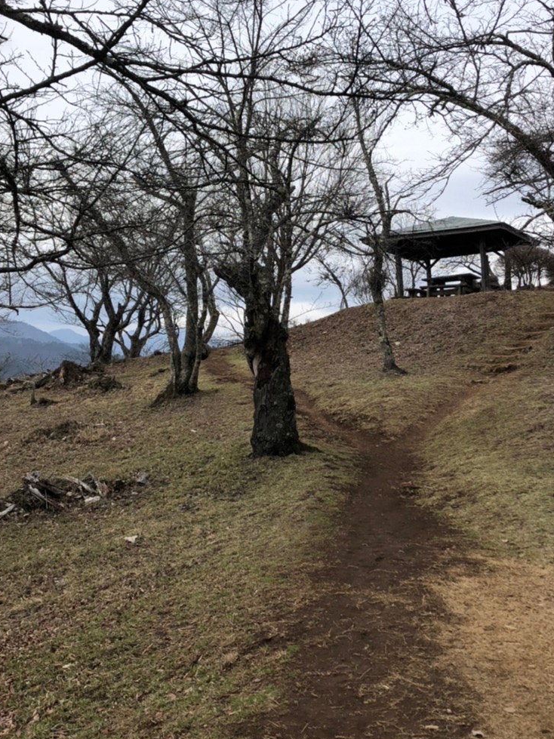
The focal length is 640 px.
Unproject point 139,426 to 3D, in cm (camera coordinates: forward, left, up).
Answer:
(1326, 278, -113)

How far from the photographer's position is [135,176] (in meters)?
3.71

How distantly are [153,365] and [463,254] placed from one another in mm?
14277

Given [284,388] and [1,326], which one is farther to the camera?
[1,326]

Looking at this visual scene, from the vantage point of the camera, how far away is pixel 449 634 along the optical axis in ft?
14.1

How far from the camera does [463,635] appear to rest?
4.27 metres

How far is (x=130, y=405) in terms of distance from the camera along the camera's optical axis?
52.5 feet

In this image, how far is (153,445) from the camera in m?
11.3

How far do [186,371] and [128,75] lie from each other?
1349 centimetres

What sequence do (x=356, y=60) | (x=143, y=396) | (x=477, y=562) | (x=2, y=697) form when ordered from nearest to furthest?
1. (x=356, y=60)
2. (x=2, y=697)
3. (x=477, y=562)
4. (x=143, y=396)

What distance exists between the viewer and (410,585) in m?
5.16

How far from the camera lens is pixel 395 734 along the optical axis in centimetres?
319

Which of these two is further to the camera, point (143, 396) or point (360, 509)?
point (143, 396)

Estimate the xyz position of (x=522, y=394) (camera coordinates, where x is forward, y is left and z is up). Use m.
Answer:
(12.26, -4.80, -0.47)

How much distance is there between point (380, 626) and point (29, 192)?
3568 mm

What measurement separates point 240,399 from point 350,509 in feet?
25.7

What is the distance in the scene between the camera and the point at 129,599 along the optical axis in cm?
541

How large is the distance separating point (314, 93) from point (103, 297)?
26.4 meters

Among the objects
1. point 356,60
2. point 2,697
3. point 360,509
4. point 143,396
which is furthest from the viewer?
point 143,396

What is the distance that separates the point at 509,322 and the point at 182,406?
1079 centimetres

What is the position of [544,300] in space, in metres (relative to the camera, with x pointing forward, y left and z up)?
(21.19, -9.15, 2.39)

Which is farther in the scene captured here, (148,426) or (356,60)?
(148,426)

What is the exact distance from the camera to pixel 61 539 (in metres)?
7.17
